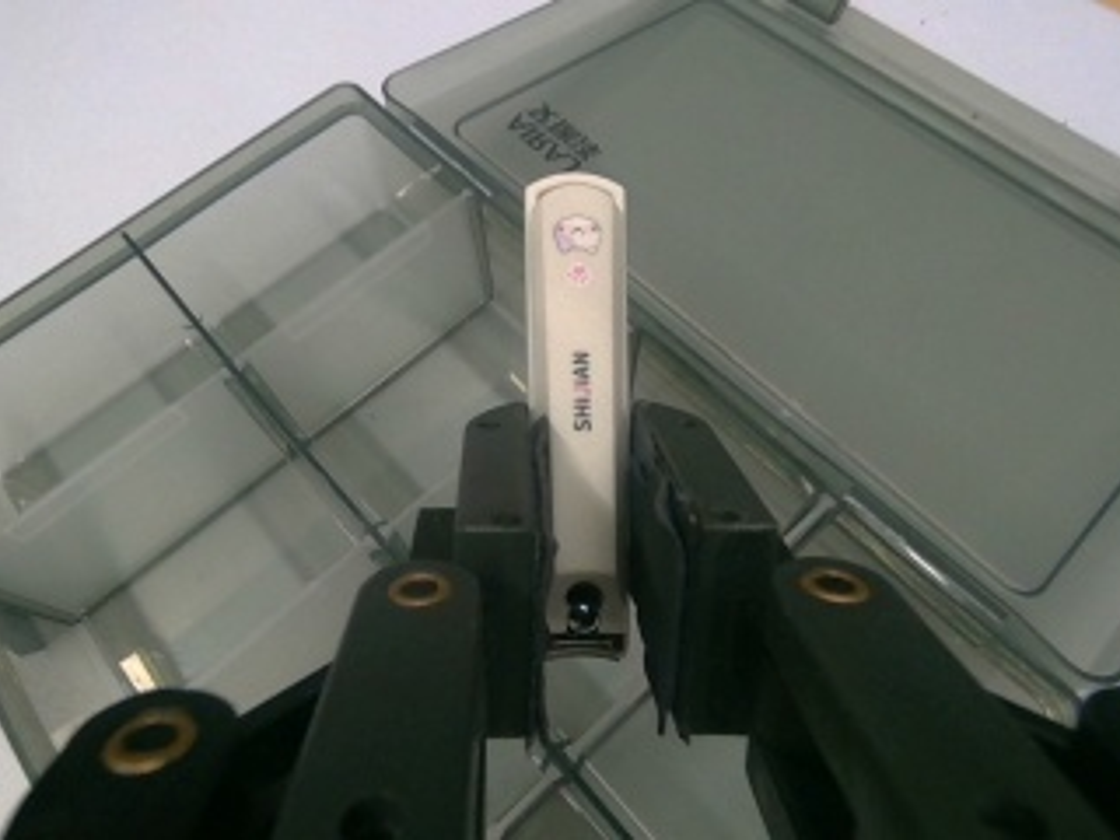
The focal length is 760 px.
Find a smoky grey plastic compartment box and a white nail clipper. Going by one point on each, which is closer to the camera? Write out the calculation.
Smoky grey plastic compartment box: pixel (943, 316), depth ≈ 18.6 cm
White nail clipper: pixel (572, 201), depth ≈ 9.2 cm
Compare the depths: 9.2 < 18.6
Answer: white nail clipper
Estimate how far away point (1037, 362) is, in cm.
17.9
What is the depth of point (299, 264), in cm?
21.0
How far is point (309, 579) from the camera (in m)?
0.17
